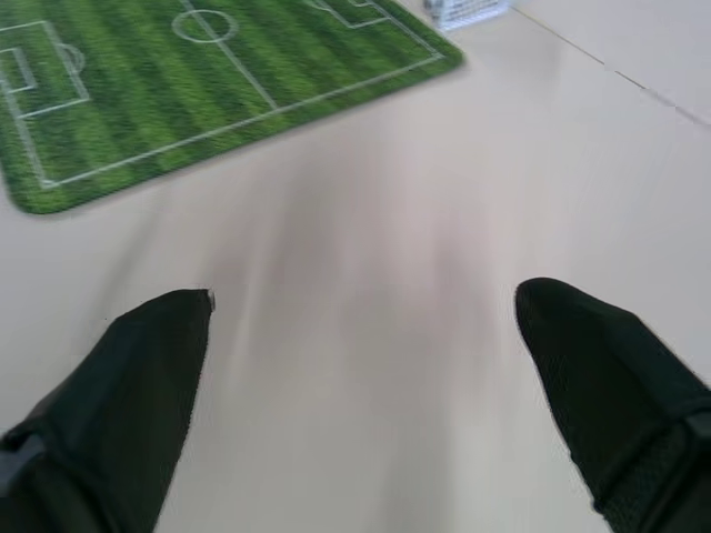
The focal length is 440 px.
1. depth of point 294,270
(Unit: cm)
16.2
2. Going by depth from the camera, is point 430,88 the nearer one relative to point 379,454? Return a boolean.
False
3. Checking: how far is point 481,22 from my camera right now (cm)?
26.9
4. Checking: how far is point 461,471 from my camera right now (cm)?
13.2
5. Am I right that point 362,40 is closer to the camera than point 431,339, or not? Return a boolean.
False
